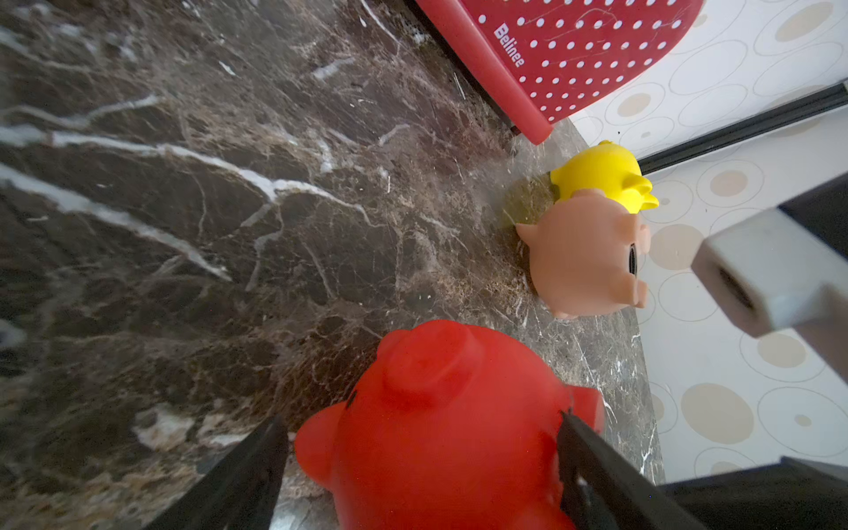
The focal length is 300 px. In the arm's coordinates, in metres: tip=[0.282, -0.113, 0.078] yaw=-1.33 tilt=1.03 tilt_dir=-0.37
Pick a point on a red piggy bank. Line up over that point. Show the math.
Red piggy bank: at (434, 451)
Where the gripper would land: (420, 432)
Error right in the image ≈ -0.003 m
Error up in the image ≈ -0.003 m
Image right, in the arm's axes = (cos(yaw), sin(yaw)) = (cos(-1.33), sin(-1.33)) = (0.238, -0.971)
Image up, in the arm's axes = (-sin(yaw), cos(yaw)) = (0.971, 0.238)
Move = error right · image right + error up · image up = -0.003 · (0.238, -0.971) + (-0.003) · (0.971, 0.238) = (-0.004, 0.002) m
Goal = tip + move = (0.282, -0.113) + (-0.004, 0.002) = (0.278, -0.111) m
Length of the move = √((-0.004)² + 0.002²) = 0.004 m
Lined up already (within 0.02 m)? 0.004 < 0.02, so yes
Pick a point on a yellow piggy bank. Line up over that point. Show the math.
Yellow piggy bank: at (605, 166)
Where the gripper would land: (420, 432)
Error right in the image ≈ 0.335 m
Error up in the image ≈ 0.252 m
Image right, in the arm's axes = (cos(yaw), sin(yaw)) = (cos(-1.33), sin(-1.33)) = (0.238, -0.971)
Image up, in the arm's axes = (-sin(yaw), cos(yaw)) = (0.971, 0.238)
Move = error right · image right + error up · image up = 0.335 · (0.238, -0.971) + 0.252 · (0.971, 0.238) = (0.324, -0.265) m
Goal = tip + move = (0.282, -0.113) + (0.324, -0.265) = (0.606, -0.378) m
Length of the move = √(0.324² + (-0.265)²) = 0.419 m
Lined up already (within 0.02 m)? 0.419 ≥ 0.02, so no
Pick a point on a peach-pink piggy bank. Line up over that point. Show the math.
Peach-pink piggy bank: at (587, 240)
Where the gripper would land: (420, 432)
Error right in the image ≈ 0.209 m
Error up in the image ≈ 0.121 m
Image right, in the arm's axes = (cos(yaw), sin(yaw)) = (cos(-1.33), sin(-1.33)) = (0.238, -0.971)
Image up, in the arm's axes = (-sin(yaw), cos(yaw)) = (0.971, 0.238)
Move = error right · image right + error up · image up = 0.209 · (0.238, -0.971) + 0.121 · (0.971, 0.238) = (0.167, -0.174) m
Goal = tip + move = (0.282, -0.113) + (0.167, -0.174) = (0.449, -0.287) m
Length of the move = √(0.167² + (-0.174)²) = 0.241 m
Lined up already (within 0.02 m)? 0.241 ≥ 0.02, so no
